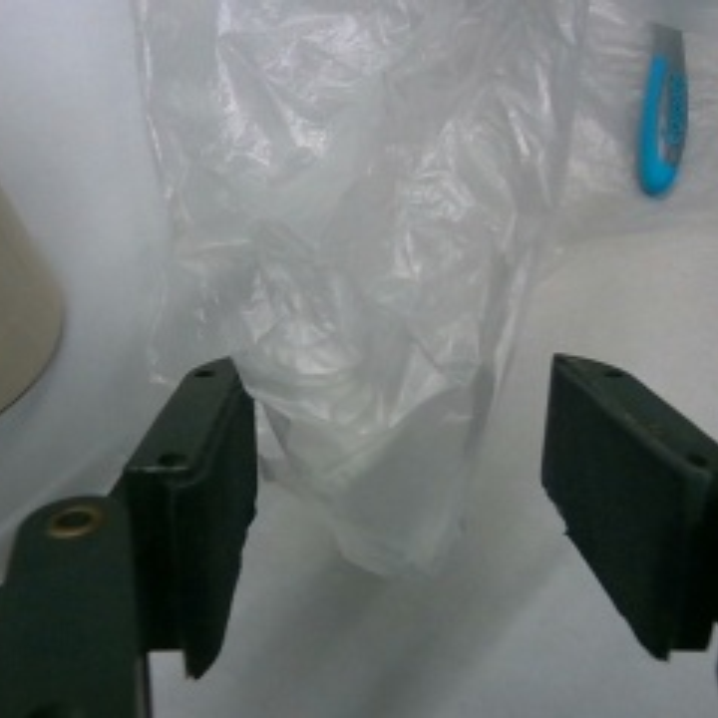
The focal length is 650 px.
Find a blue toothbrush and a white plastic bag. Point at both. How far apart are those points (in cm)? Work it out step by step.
Blue toothbrush: pixel (665, 112), depth ≈ 19.2 cm
White plastic bag: pixel (360, 118), depth ≈ 19.4 cm
Offset in the image plane ≈ 9.1 cm
Depth offset = 19.4 - 19.2 = 0.2 cm
Total distance = sqrt(offset in the image plane^2 + depth offset^2) = sqrt(9.1^2 + 0.2^2) = 9.1 cm
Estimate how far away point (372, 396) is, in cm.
14.8
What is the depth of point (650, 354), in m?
0.159
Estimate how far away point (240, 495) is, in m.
0.089
